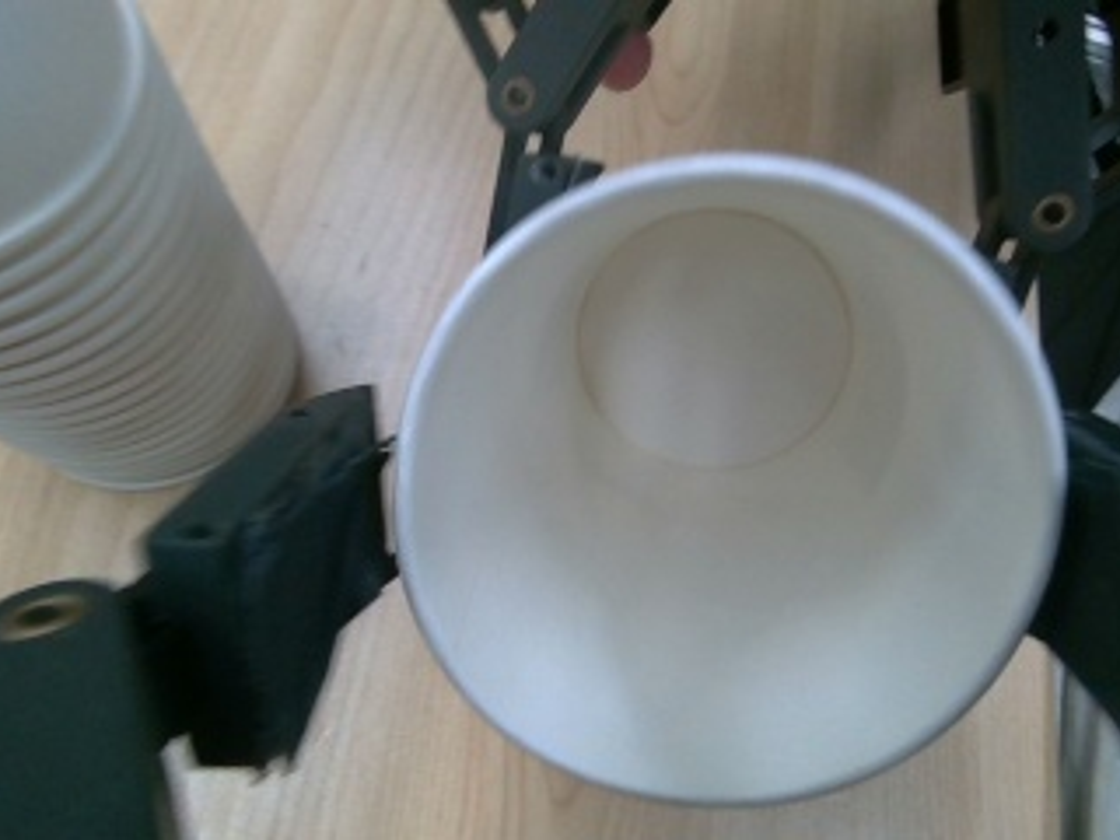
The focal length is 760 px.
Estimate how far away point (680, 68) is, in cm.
25.5
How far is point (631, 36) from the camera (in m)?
0.109
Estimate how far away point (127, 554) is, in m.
0.184
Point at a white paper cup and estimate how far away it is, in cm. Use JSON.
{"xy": [729, 442], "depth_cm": 14.4}
